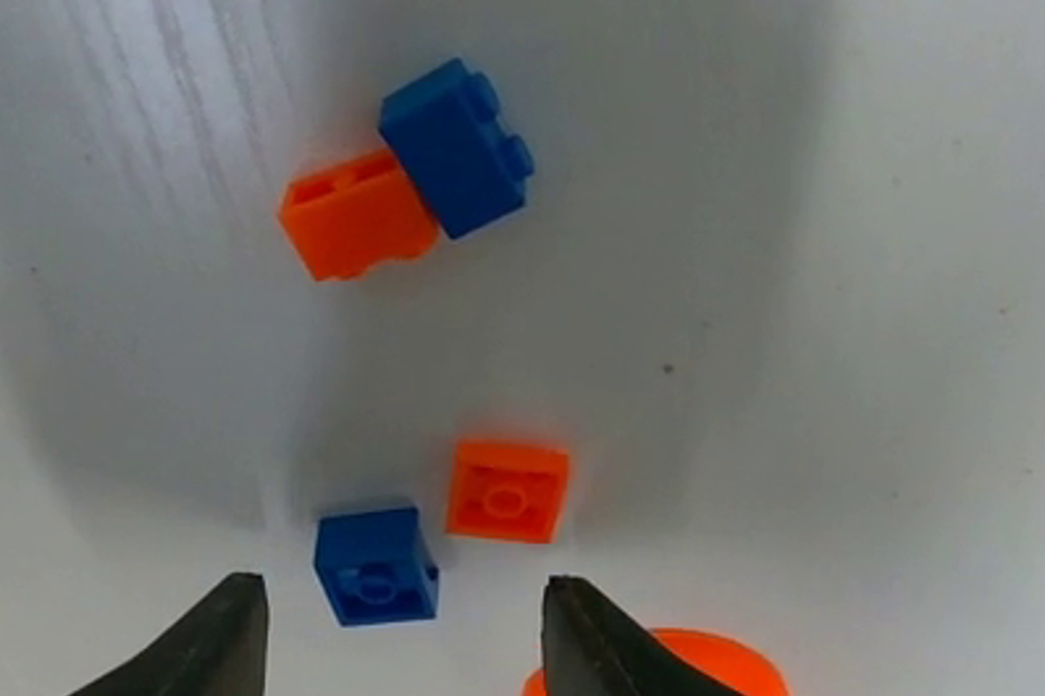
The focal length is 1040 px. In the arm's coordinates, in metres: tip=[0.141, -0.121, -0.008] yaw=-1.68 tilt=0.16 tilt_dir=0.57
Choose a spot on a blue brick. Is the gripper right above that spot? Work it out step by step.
Blue brick: pixel (379, 565)
Spot straight below the gripper: (403, 564)
Offset right in the image ≈ -0.004 m
Offset up in the image ≈ -0.001 m
Image right, in the arm's axes = (cos(yaw), sin(yaw)) = (cos(-1.68), sin(-1.68)) = (-0.109, -0.994)
Image up, in the arm's axes = (-sin(yaw), cos(yaw)) = (0.994, -0.109)
Move = offset right × image right + offset up × image up = -0.004 × (-0.109, -0.994) + (-0.001) × (0.994, -0.109) = (-0.001, 0.004) m
New position = tip + move = (0.141, -0.121) + (-0.001, 0.004) = (0.140, -0.117) m
Length of the move = √((-0.001)² + 0.004²) = 0.004 m
Lined up (within 0.02 m)? 0.004 < 0.02, so yes
